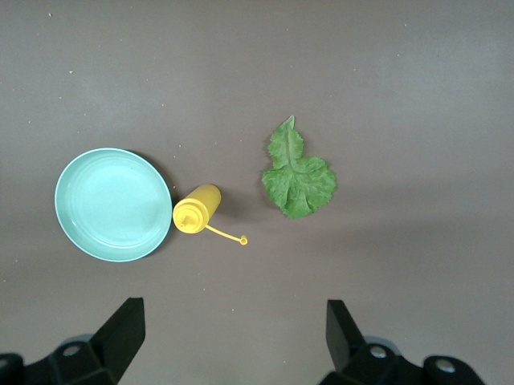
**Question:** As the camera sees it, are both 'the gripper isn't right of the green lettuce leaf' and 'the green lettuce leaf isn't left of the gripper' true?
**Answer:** Yes

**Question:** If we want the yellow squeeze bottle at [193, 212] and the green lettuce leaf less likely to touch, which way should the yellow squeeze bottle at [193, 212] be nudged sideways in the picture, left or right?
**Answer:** Left

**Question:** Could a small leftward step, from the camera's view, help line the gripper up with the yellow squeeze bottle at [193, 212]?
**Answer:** Yes

